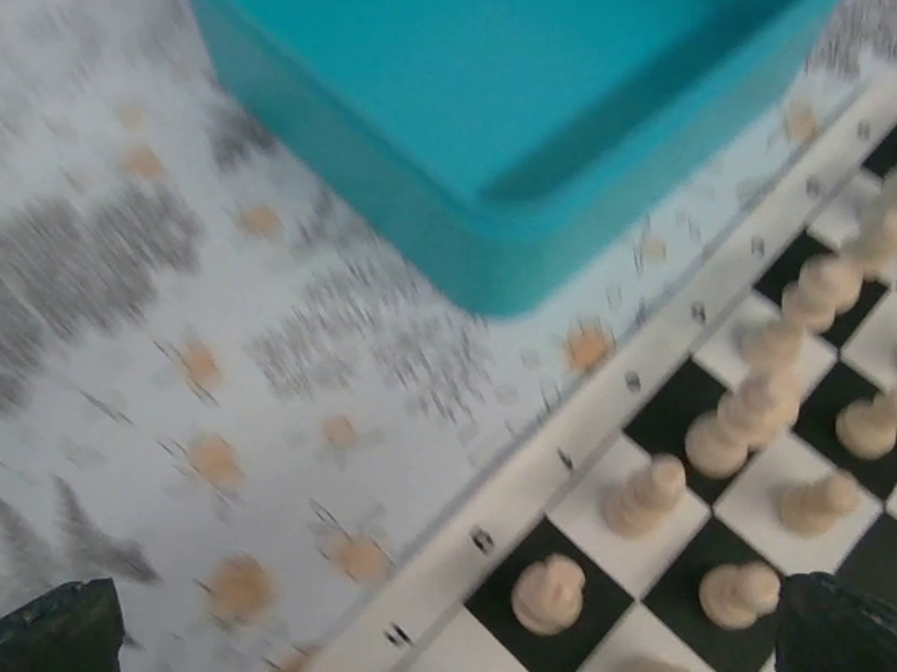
> Where is the floral cloth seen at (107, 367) left-right relative to the gripper fingers, and how far (centimeters)?
left: 11.7
> Depth to the floral cloth, please. Measure in centimeters.
24.4
